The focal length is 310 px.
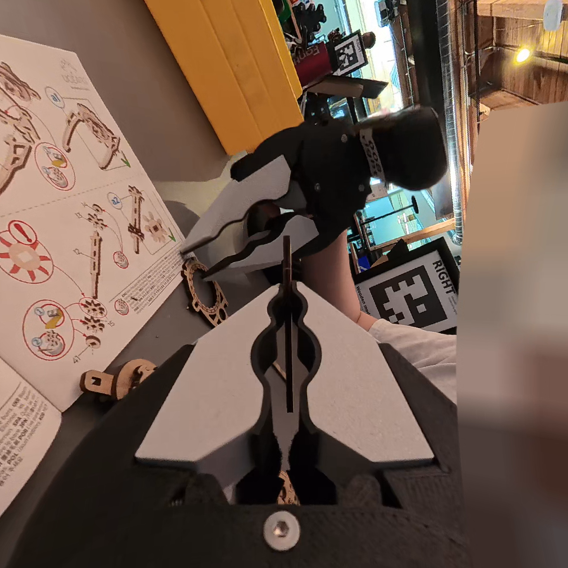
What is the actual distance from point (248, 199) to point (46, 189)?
11.8 centimetres

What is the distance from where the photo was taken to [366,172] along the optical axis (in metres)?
0.266

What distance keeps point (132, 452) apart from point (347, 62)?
3268 millimetres

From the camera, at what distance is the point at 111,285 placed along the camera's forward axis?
6.48 inches

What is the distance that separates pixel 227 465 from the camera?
0.065 meters

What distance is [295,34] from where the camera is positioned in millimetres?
3092

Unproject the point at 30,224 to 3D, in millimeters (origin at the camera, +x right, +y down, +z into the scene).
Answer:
(-107, -24, 138)

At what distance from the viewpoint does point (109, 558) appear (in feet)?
0.145

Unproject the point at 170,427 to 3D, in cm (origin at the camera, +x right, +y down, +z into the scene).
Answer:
(-2.6, 3.3, 6.9)

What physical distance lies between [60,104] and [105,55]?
0.084 m

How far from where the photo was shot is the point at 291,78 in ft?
1.696

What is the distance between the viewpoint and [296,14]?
3390 millimetres

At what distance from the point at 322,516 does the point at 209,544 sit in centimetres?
1.8

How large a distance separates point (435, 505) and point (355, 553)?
0.019 meters

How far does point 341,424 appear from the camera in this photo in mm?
68

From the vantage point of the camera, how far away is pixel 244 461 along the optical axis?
0.068m

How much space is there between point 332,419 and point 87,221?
6.32 inches

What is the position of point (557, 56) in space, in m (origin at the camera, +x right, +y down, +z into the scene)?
(3.206, -2.620, 3.856)
